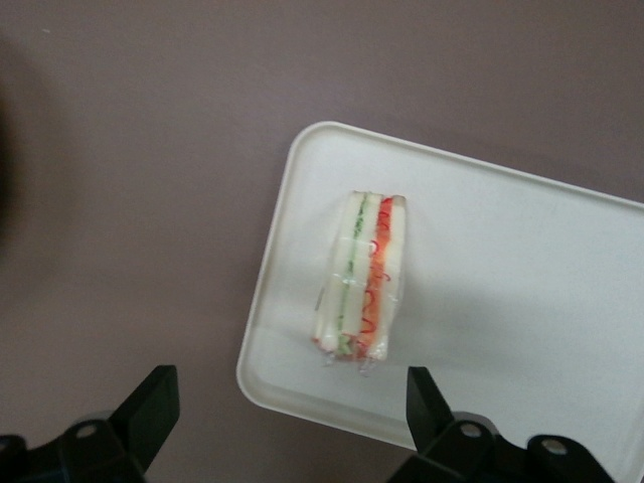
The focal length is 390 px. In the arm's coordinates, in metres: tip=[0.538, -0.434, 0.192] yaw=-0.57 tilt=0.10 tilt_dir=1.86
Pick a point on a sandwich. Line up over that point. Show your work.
Sandwich: at (362, 284)
Going straight down, the gripper lands at: (318, 303)
Offset right in the image ≈ 0.031 m
Offset up in the image ≈ 0.014 m
Image right, in the arm's axes = (cos(yaw), sin(yaw)) = (cos(-0.57), sin(-0.57)) = (0.842, -0.540)
Image up, in the arm's axes = (-sin(yaw), cos(yaw)) = (0.540, 0.842)
Move = offset right × image right + offset up × image up = 0.031 × (0.842, -0.540) + 0.014 × (0.540, 0.842) = (0.034, -0.005) m
Goal = tip + move = (0.538, -0.434) + (0.034, -0.005) = (0.572, -0.439) m
Distance to move = √(0.034² + (-0.005)²) = 0.034 m
Already lined up (within 0.02 m)? 0.034 ≥ 0.02, so no
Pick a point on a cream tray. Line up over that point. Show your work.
Cream tray: at (523, 301)
Going straight down, the gripper lands at: (318, 303)
Offset right in the image ≈ 0.174 m
Offset up in the image ≈ -0.016 m
Image right, in the arm's axes = (cos(yaw), sin(yaw)) = (cos(-0.57), sin(-0.57)) = (0.842, -0.540)
Image up, in the arm's axes = (-sin(yaw), cos(yaw)) = (0.540, 0.842)
Move = offset right × image right + offset up × image up = 0.174 × (0.842, -0.540) + (-0.016) × (0.540, 0.842) = (0.138, -0.107) m
Goal = tip + move = (0.538, -0.434) + (0.138, -0.107) = (0.676, -0.541) m
Distance to move = √(0.138² + (-0.107)²) = 0.175 m
Already lined up (within 0.02 m)? 0.175 ≥ 0.02, so no
